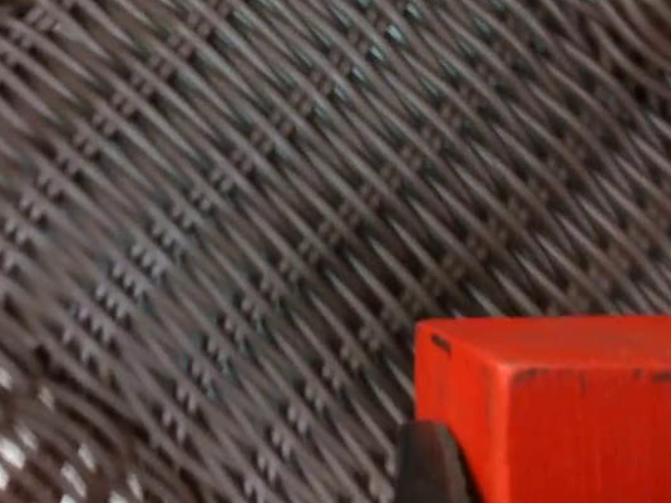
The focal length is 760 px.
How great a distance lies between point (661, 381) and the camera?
0.095 m

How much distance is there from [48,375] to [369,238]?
70 millimetres

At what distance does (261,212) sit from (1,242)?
5.3cm

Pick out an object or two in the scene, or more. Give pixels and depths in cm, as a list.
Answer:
- red cube (573, 427): 9.5 cm

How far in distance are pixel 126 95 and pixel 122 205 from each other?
22mm

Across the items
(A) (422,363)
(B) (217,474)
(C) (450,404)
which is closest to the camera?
(C) (450,404)

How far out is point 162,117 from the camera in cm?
15.8

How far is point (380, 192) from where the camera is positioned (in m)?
0.158

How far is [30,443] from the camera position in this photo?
141 millimetres

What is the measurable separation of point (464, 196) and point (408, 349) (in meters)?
0.034

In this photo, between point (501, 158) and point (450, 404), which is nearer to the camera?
point (450, 404)

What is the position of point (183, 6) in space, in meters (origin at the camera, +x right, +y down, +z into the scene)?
(-0.031, -0.050, 0.158)

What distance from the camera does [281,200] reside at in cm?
15.8

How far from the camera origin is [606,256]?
159 mm

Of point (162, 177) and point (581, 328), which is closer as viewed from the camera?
point (581, 328)

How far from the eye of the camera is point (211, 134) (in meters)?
0.158

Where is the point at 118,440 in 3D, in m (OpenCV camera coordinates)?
(-0.043, 0.038, 0.151)

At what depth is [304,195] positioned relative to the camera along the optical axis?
0.158 meters
